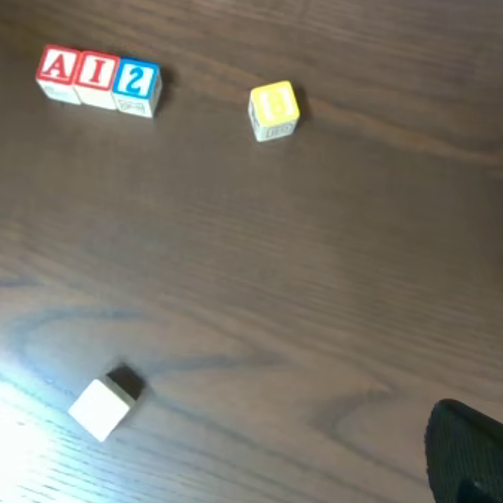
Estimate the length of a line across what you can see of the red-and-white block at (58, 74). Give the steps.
Physical size ~ 4.0 cm
Edges: (58, 47), (58, 100)
Size in the image = 100 - 47 = 53 px
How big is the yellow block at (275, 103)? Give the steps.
Physical size ~ 2.9 cm
Edges: (255, 109), (294, 98)
Size in the image = sqrt((294 - 255)**2 + (109 - 98)**2) = 41 px
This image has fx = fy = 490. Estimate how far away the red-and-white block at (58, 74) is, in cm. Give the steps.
Depth = focal length * physical size / size in the image = 490 * 4.0 / 53 = 37.0 cm
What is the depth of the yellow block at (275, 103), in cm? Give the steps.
Depth = focal length * physical size / size in the image = 490 * 2.9 / 41 = 34.7 cm
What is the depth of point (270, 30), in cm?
39.5
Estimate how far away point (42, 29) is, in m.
0.406
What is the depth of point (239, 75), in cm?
39.0
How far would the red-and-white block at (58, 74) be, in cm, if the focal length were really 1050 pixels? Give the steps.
Depth = focal length * physical size / size in the image = 1050 * 4.0 / 53 = 79.2 cm
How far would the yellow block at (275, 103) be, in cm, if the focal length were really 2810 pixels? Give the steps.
Depth = focal length * physical size / size in the image = 2810 * 2.9 / 41 = 198.8 cm
